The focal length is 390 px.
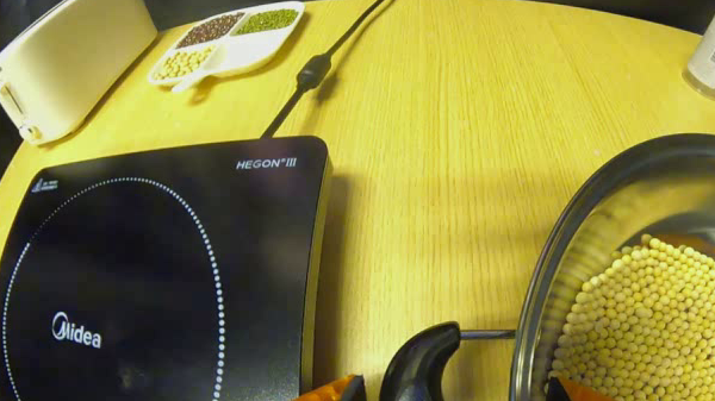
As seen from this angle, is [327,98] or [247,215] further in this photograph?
[327,98]

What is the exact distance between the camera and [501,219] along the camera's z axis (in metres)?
0.211

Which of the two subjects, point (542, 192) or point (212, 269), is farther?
point (542, 192)

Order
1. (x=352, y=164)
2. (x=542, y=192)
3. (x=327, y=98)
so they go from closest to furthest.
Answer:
1. (x=542, y=192)
2. (x=352, y=164)
3. (x=327, y=98)

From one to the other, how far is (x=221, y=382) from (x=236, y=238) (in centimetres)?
7.3

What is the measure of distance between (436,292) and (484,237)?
46 mm

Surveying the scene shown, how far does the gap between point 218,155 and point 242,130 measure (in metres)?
0.094

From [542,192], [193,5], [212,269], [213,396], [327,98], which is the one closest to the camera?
[213,396]

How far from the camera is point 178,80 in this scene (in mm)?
335

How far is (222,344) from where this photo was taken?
14.2 cm

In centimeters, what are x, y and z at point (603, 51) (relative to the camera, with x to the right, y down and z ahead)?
(23.6, -18.3, 30.2)

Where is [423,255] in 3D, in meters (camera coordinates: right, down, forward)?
(0.036, 0.034, 0.206)

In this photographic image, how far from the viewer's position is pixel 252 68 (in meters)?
0.336

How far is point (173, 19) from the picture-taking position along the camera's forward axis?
1.495 ft

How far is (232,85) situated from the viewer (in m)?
0.336

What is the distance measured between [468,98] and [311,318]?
0.218 metres

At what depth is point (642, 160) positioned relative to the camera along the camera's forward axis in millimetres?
128

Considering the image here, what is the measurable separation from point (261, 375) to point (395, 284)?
93 millimetres

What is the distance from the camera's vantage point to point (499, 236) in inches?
8.06

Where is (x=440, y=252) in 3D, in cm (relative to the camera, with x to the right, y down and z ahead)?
(4.5, 3.3, 20.5)

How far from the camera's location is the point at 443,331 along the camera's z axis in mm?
121

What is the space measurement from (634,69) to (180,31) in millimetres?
555

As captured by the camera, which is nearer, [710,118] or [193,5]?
[710,118]
